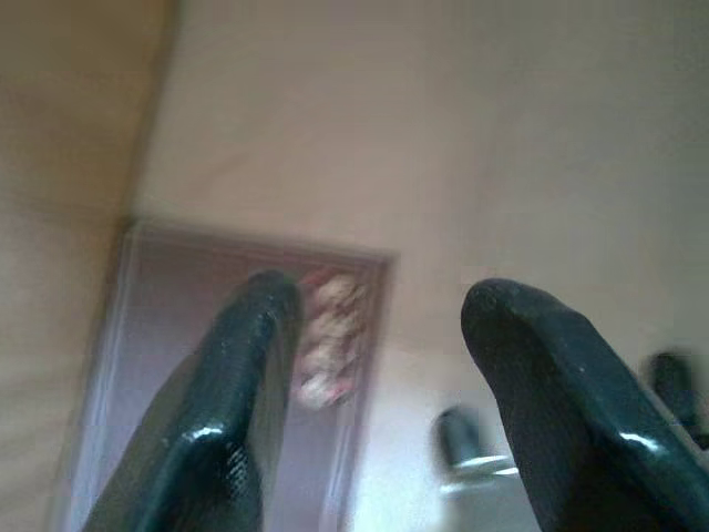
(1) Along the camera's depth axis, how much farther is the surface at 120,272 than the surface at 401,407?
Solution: 12.7cm
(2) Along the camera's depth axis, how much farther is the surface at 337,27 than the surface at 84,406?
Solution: 10.8cm
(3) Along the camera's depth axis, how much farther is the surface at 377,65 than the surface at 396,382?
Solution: 16.6cm
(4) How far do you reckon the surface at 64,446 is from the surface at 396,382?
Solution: 52.7cm
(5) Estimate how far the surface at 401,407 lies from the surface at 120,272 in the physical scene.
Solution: 51.4cm
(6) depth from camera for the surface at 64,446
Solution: 69.8cm
